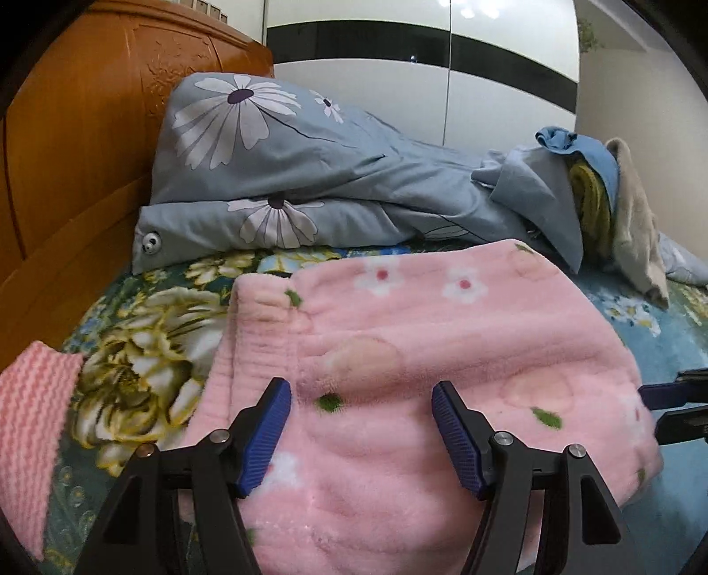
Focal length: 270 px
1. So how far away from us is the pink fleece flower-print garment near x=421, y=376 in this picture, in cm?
Roughly 11.7 centimetres.
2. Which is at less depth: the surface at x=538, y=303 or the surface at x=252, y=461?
The surface at x=252, y=461.
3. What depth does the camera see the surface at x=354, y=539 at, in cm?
Roughly 6.8 centimetres.
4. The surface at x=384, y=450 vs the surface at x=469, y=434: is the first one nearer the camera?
No.
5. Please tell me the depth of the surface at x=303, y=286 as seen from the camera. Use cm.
Roughly 15.1 centimetres.
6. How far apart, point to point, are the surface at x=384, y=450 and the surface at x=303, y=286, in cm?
Roughly 9.7 centimetres.
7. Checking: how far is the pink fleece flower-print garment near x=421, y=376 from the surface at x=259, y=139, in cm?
Roughly 34.6 centimetres.
